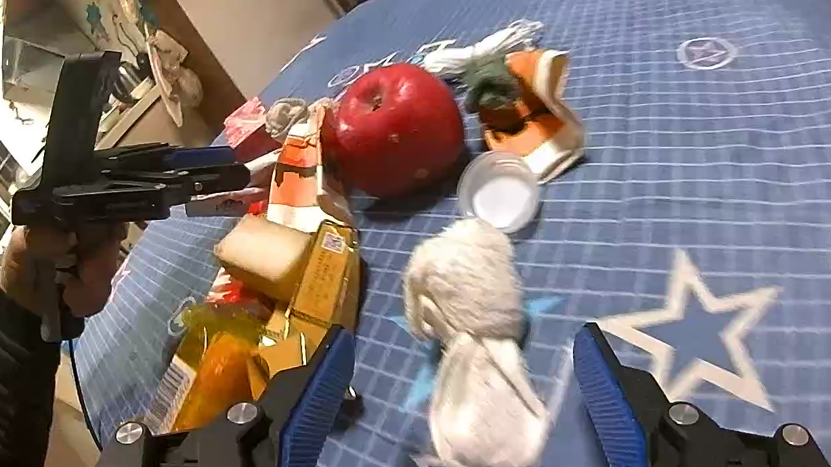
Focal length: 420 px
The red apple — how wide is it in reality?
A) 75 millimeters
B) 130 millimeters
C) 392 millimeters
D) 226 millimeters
A
